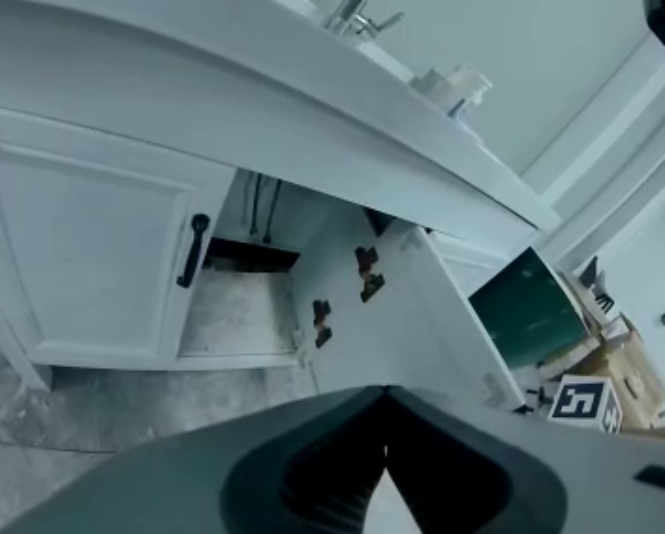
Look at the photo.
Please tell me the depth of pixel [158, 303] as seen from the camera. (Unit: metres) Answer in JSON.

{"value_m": 0.389}

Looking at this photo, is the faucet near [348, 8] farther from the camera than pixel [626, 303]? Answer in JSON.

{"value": false}

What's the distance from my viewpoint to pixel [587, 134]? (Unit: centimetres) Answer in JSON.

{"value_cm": 102.0}

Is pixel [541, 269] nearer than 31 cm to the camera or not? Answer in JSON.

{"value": false}

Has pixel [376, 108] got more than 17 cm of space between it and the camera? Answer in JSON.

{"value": true}

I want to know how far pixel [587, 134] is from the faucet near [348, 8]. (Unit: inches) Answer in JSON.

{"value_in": 56.0}

